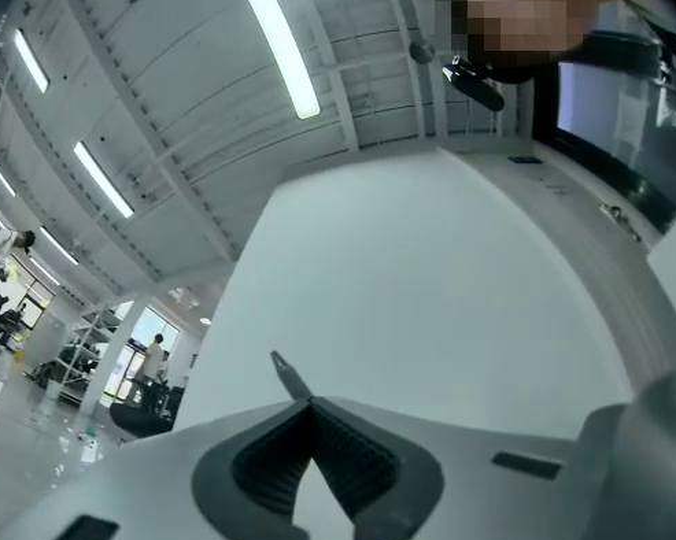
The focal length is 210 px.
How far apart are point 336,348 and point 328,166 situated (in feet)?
6.006

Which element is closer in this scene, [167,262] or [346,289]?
[346,289]

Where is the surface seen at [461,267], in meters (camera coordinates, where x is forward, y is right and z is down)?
(0.730, 0.459, -0.016)

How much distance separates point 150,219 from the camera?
2.579 metres

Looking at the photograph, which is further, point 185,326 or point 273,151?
point 185,326

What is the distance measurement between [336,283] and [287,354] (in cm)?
32.8

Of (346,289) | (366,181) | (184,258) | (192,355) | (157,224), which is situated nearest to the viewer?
(346,289)

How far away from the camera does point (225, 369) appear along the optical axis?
1.991ft

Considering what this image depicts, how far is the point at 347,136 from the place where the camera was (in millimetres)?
1958

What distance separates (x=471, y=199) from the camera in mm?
1049

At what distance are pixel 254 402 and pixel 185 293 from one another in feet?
15.175

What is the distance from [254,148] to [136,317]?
4.067 m

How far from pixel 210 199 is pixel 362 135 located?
2103 millimetres

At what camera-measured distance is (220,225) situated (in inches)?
109.88

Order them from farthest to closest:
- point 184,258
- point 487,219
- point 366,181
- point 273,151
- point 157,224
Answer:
point 184,258, point 157,224, point 273,151, point 366,181, point 487,219

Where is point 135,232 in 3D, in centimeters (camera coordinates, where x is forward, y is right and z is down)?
(268.9, -355.4, -80.7)

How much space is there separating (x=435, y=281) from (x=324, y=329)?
0.422 metres

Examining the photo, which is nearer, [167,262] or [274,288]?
[274,288]

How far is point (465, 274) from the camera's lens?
0.702m

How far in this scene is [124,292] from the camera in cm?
361.2

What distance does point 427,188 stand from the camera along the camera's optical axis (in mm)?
1217

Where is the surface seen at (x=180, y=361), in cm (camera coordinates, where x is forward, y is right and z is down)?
(357.2, -353.7, 199.9)

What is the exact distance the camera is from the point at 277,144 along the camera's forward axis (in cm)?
213.0
